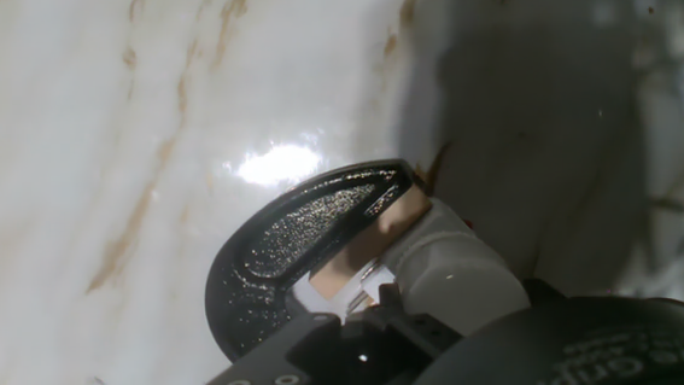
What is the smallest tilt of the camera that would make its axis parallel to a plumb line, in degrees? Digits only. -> 6
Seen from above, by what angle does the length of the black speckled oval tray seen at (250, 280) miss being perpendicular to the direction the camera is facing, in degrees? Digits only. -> 45
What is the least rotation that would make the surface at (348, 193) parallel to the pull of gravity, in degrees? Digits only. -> 84
